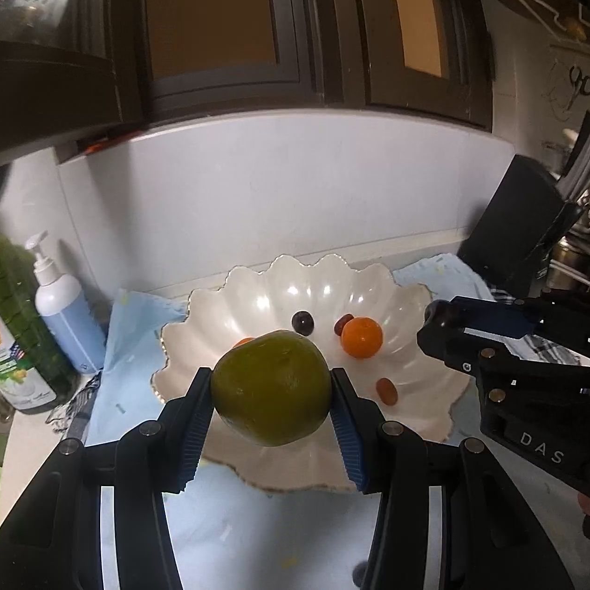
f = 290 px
To be in the horizontal centre of the wrist-camera image, the dish soap bottle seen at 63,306 would need to be nudged to the right.
direction to move the scalloped bowl seen at 254,302 to reach the dish soap bottle, left or right: left
The position of the yellow-green fruit seen at 272,384, relative to the scalloped bowl seen at 254,302 in the camera's left/right, up/down and forward/back directions, is 2.0 cm to the right, 2.6 cm down and 25.0 cm back.
toward the yellow-green fruit seen at 272,384, the camera-relative depth direction for the dish soap bottle: closer
